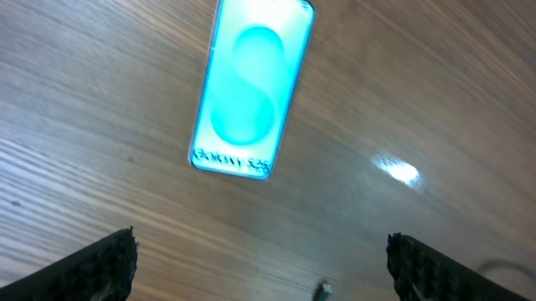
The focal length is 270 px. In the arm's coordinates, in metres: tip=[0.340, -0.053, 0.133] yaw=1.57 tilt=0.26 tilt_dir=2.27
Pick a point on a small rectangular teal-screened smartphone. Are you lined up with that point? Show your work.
Small rectangular teal-screened smartphone: pixel (261, 30)
Spot straight below the gripper: (234, 144)
Offset right in the image ≈ 0.021 m
Offset up in the image ≈ 0.088 m
Image right, in the arm's axes = (cos(yaw), sin(yaw)) = (cos(1.57), sin(1.57)) = (0.001, 1.000)
Image up, in the arm's axes = (-sin(yaw), cos(yaw)) = (-1.000, 0.001)
Move = offset right × image right + offset up × image up = 0.021 × (0.001, 1.000) + 0.088 × (-1.000, 0.001) = (-0.088, 0.021) m
Target = tip + move = (0.340, -0.053) + (-0.088, 0.021) = (0.252, -0.032) m
Distance to move = √((-0.088)² + 0.021²) = 0.090 m
Lined up (within 0.02 m)? 0.090 ≥ 0.02, so no
